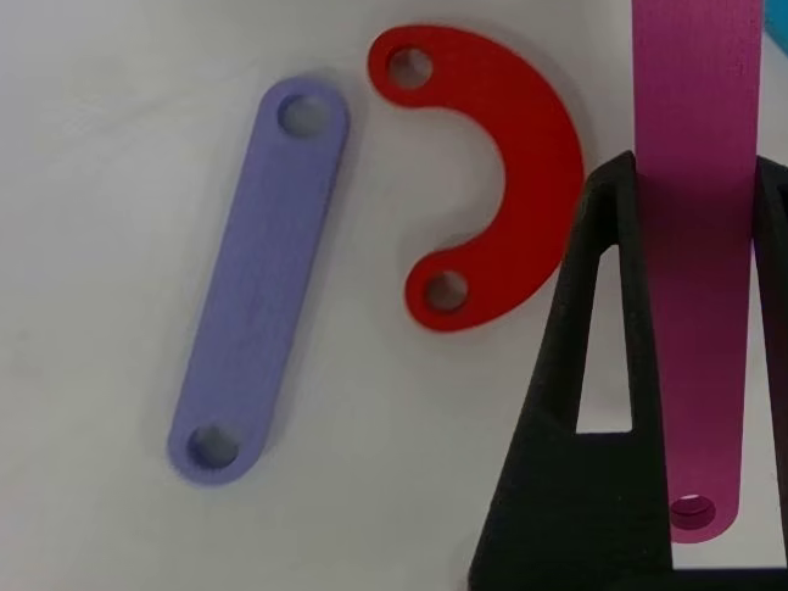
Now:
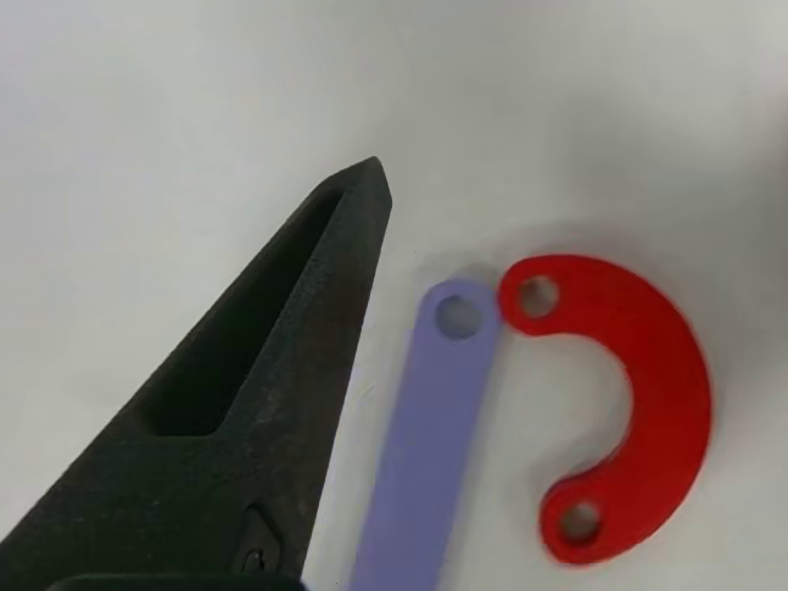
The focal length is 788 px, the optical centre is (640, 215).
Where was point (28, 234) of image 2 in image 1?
out of view
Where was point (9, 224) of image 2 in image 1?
out of view
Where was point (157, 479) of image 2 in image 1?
on the gripper
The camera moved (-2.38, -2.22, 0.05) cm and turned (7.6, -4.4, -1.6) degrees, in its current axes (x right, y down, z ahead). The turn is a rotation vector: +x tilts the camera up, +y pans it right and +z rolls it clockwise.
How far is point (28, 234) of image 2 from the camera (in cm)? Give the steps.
Match in image 1: out of view, so can't triangulate
Depth ≈ 16.7 cm
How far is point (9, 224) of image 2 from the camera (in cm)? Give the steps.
Match in image 1: out of view, so can't triangulate
Depth ≈ 16.6 cm
